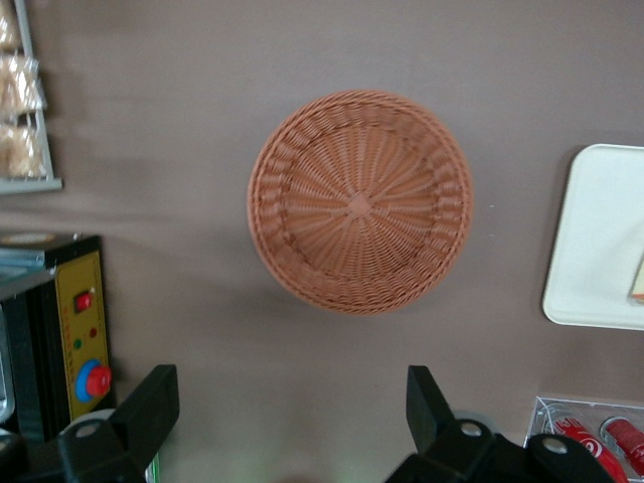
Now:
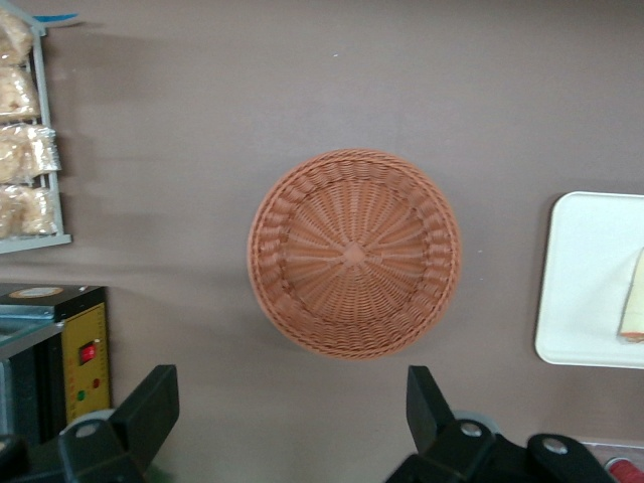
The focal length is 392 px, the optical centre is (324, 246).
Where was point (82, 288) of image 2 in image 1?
[75, 235]
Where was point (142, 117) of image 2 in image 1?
[134, 51]
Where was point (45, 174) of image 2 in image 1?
[31, 112]
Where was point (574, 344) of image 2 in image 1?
[582, 305]
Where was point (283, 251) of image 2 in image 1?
[284, 200]
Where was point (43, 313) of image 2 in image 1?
[35, 259]
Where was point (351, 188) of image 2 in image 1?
[358, 135]
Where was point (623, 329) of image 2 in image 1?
[635, 290]
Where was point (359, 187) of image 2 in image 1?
[367, 134]
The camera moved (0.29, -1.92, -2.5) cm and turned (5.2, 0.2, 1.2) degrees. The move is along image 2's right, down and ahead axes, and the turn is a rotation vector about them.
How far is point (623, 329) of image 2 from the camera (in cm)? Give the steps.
Same point in image 1: (635, 290)
Lens distortion: small
Corrected for the turn = (635, 290) rotated by (-5.2, -0.2, -1.2) degrees = (638, 320)
Disparity in x = 638 − 623 = 15 px
Pixels from centre = 638 − 324 = 314 px
Depth = (focal length × move right − pixels from centre × move ahead) ÷ disparity = (392 × 0.29 − 314 × (-2.5)) ÷ 15 = (113.68 − (-785)) ÷ 15 = 898.68 ÷ 15 = 59.9 cm
